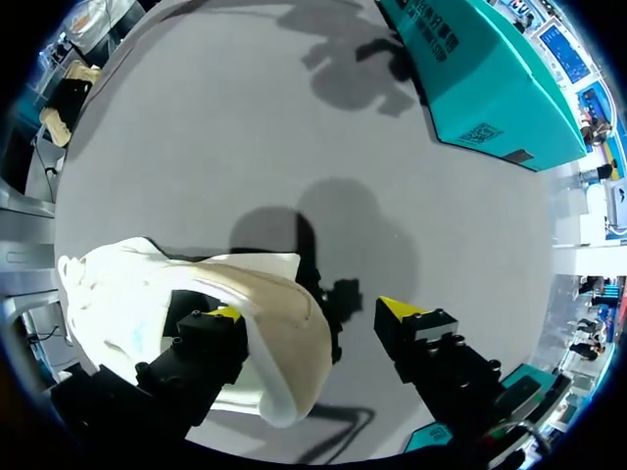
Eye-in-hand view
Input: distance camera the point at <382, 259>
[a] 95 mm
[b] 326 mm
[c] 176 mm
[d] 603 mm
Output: [c]
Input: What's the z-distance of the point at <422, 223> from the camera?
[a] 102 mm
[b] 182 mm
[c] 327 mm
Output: [b]
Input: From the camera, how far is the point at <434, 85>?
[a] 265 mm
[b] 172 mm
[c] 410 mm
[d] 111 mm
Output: [b]
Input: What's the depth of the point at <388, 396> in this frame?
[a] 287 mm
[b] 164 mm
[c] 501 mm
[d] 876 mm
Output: [b]
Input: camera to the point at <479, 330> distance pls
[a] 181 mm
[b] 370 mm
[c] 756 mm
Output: [a]
